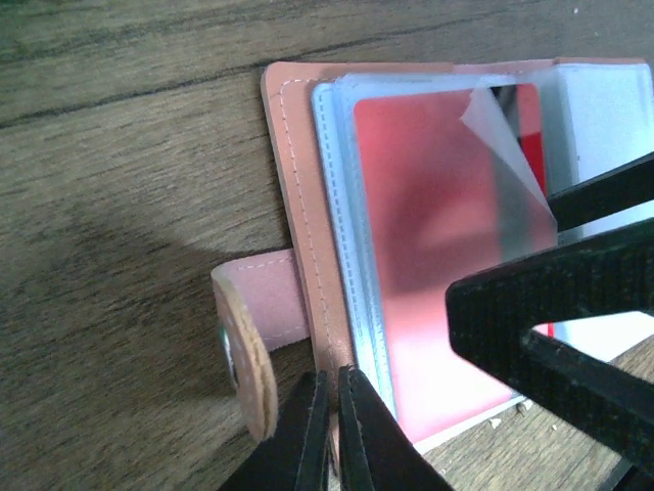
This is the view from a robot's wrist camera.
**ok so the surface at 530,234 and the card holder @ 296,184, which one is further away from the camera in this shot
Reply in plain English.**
Of the surface at 530,234 and the card holder @ 296,184, the one with the larger depth is the surface at 530,234.

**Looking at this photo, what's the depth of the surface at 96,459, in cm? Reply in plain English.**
Measured from the camera, the surface at 96,459 is 7.7cm away.

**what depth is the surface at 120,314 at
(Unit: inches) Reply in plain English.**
Measured from the camera, the surface at 120,314 is 3.1in away.

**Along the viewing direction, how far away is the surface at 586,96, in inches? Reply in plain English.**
The surface at 586,96 lies at roughly 4.7in from the camera.

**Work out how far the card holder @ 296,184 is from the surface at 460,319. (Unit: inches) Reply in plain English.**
Measured in 3D, the distance from the card holder @ 296,184 to the surface at 460,319 is 1.8in.

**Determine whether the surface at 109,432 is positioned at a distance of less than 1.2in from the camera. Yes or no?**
No.

